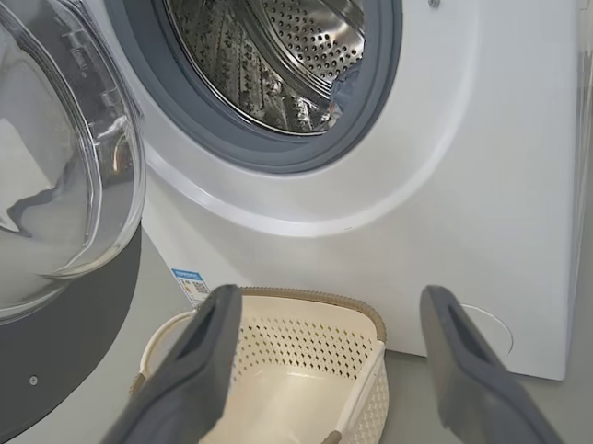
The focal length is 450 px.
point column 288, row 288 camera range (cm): 59.7
